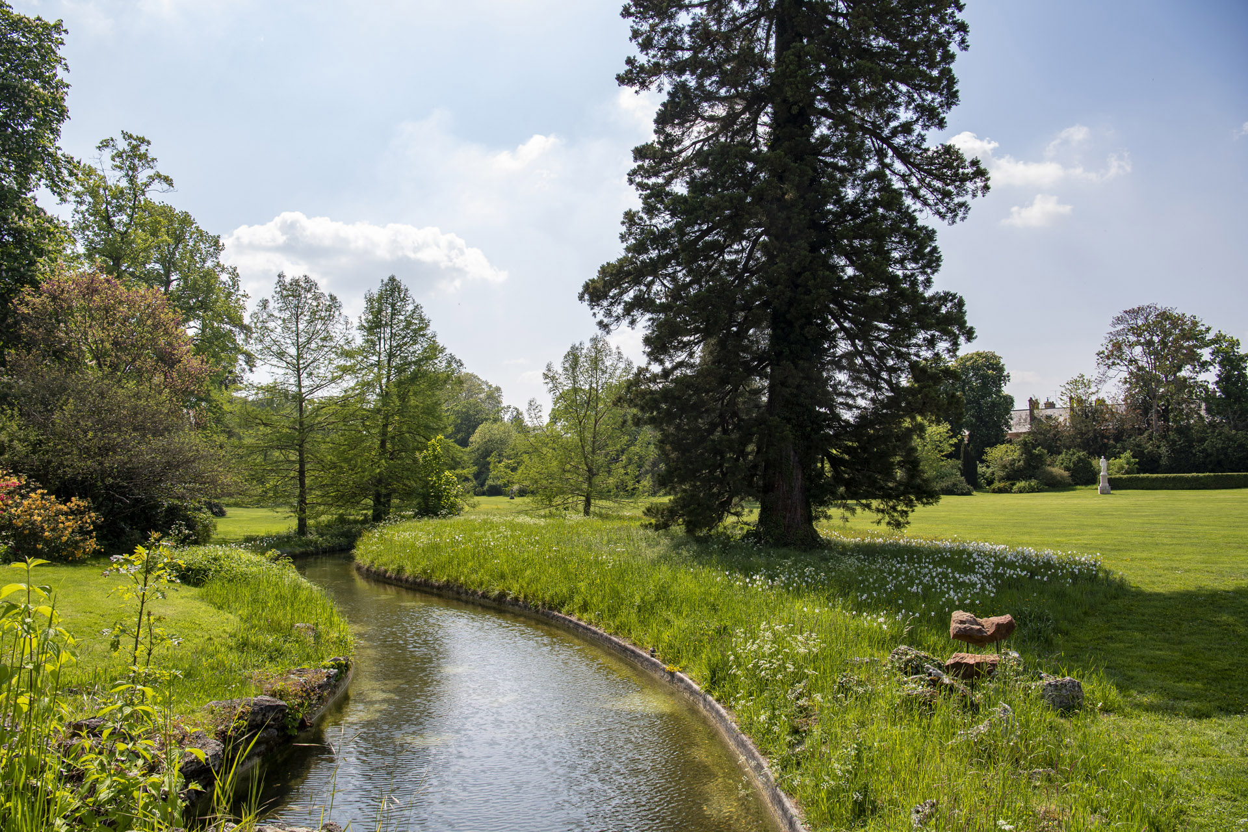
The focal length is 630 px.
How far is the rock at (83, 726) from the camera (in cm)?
453.1
